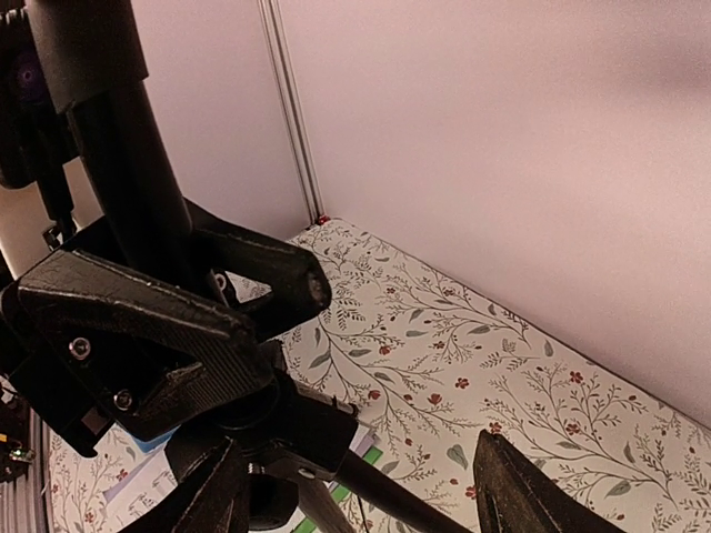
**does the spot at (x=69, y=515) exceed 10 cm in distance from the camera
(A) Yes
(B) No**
(A) Yes

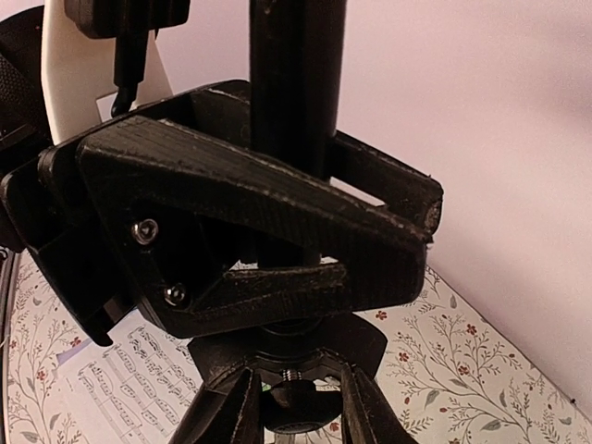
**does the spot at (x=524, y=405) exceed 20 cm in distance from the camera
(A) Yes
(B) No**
(A) Yes

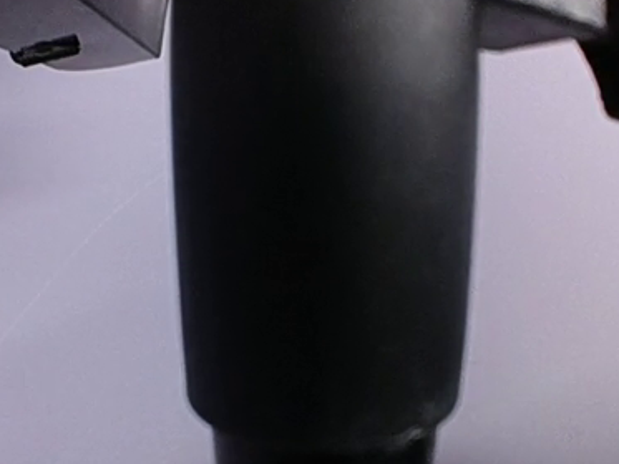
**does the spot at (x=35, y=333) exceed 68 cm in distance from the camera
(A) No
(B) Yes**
(A) No

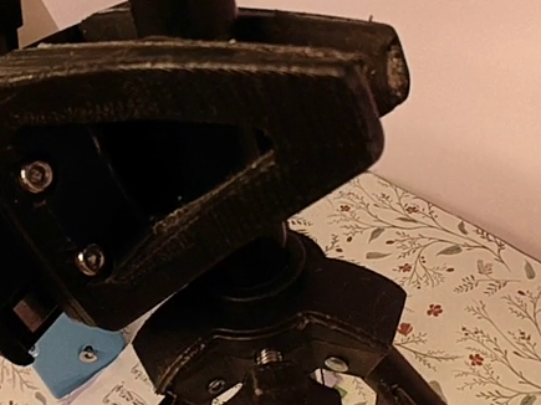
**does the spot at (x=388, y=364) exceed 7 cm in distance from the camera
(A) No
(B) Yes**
(B) Yes

